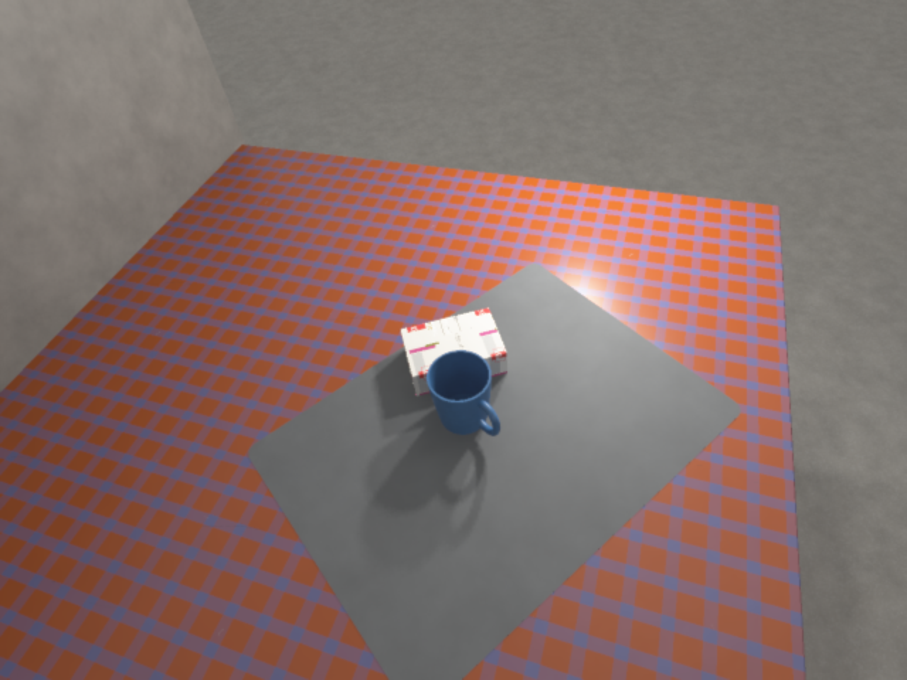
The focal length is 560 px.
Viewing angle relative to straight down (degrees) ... 40 deg
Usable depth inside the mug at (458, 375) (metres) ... 0.082 meters
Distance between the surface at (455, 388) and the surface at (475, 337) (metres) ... 0.075 meters
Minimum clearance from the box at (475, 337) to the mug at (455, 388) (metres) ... 0.009 meters
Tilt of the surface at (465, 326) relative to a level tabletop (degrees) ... 0 deg
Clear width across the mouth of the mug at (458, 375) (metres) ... 0.073 meters
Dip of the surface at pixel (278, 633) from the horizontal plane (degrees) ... 0 deg
